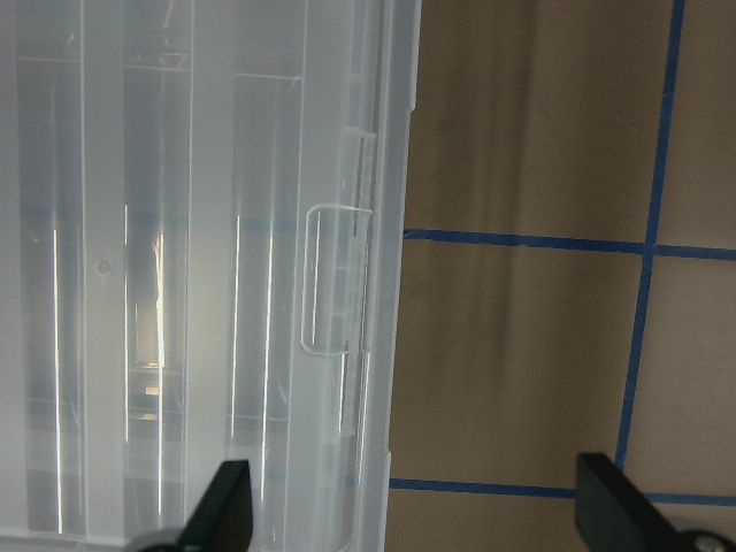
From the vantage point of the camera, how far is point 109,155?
0.37 metres

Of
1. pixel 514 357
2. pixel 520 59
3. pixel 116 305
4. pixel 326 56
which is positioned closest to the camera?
pixel 326 56

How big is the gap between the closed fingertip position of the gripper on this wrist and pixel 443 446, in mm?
364

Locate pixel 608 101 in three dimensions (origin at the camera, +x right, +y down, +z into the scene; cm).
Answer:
(20.5, -15.0, 46.0)

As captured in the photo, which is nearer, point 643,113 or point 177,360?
point 177,360

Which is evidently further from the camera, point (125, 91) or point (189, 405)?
point (189, 405)

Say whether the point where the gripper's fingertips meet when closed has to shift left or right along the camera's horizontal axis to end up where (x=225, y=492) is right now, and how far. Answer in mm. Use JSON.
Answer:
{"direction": "left", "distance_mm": 46}

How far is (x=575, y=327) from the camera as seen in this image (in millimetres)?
488

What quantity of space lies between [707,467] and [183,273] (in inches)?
19.95

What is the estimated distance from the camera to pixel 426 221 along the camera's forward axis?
1.559ft

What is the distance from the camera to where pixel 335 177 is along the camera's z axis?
14.04 inches

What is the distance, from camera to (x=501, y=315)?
48.7cm

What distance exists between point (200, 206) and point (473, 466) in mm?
342

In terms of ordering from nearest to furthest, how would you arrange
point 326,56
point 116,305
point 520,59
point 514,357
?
1. point 326,56
2. point 116,305
3. point 520,59
4. point 514,357

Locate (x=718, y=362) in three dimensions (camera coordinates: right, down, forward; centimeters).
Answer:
(32.1, 8.0, 49.2)

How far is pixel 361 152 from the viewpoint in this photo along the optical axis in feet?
1.14

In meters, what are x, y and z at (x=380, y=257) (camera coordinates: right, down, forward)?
(0.006, -0.012, 0.327)

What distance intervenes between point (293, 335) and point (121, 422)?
148 mm

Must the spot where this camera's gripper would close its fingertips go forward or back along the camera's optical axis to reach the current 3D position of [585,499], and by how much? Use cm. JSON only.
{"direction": "back", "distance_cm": 2.2}

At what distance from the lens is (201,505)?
0.12 metres

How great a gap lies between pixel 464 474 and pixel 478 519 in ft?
0.16

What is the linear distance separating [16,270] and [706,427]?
1.967ft

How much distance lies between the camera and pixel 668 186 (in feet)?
1.54

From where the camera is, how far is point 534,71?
1.499ft

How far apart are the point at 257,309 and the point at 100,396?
13.5 cm

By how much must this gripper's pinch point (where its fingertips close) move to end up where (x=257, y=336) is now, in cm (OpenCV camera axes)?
(-9.4, -1.4, 22.9)
